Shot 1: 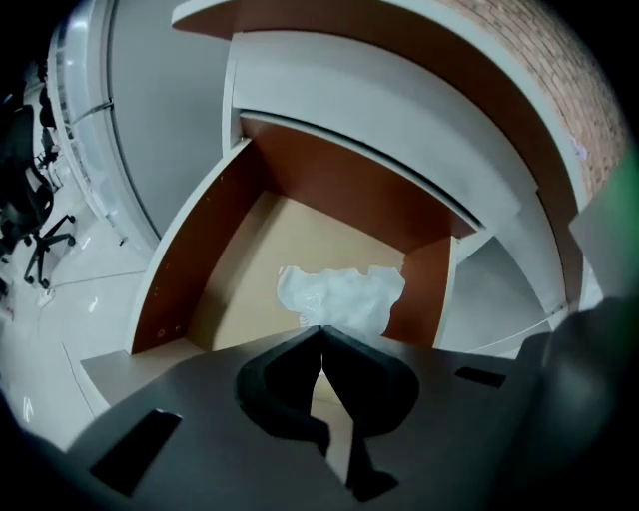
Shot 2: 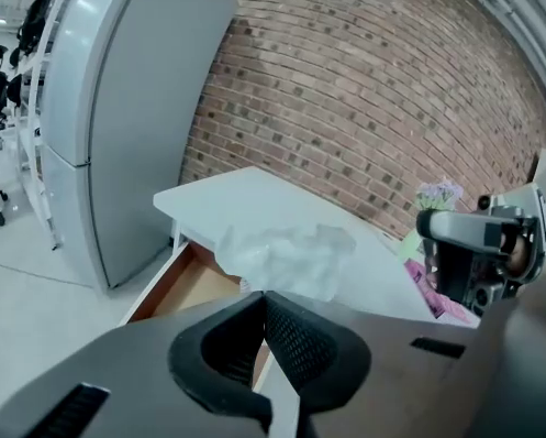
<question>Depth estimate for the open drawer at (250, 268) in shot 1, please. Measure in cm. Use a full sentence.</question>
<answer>The z-distance from the camera to the open drawer at (250, 268) in shot 1 is 23.7 cm.</answer>
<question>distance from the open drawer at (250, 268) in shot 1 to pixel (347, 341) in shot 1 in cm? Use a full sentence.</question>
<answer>A straight line from the open drawer at (250, 268) in shot 1 to pixel (347, 341) in shot 1 would be 20.8 cm long.</answer>
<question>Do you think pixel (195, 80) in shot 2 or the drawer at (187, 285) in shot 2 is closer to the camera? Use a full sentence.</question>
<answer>Of pixel (195, 80) in shot 2 and the drawer at (187, 285) in shot 2, the camera is closer to the drawer at (187, 285) in shot 2.</answer>
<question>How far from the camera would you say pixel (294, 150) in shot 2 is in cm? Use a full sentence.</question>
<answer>Pixel (294, 150) in shot 2 is at a depth of 77.2 cm.</answer>
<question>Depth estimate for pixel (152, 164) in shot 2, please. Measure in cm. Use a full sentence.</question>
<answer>The camera is separated from pixel (152, 164) in shot 2 by 62.1 cm.</answer>
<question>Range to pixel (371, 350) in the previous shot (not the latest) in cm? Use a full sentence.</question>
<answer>The camera sees pixel (371, 350) in the previous shot (not the latest) at a depth of 6.8 cm.</answer>
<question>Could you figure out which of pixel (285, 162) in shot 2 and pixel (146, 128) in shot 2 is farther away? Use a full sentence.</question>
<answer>Of the two, pixel (285, 162) in shot 2 and pixel (146, 128) in shot 2, the farther is pixel (285, 162) in shot 2.</answer>
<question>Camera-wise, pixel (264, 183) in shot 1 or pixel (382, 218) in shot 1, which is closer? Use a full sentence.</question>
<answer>Between pixel (264, 183) in shot 1 and pixel (382, 218) in shot 1, the one that comes first in depth is pixel (382, 218) in shot 1.</answer>
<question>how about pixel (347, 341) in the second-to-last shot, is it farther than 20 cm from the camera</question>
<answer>no</answer>
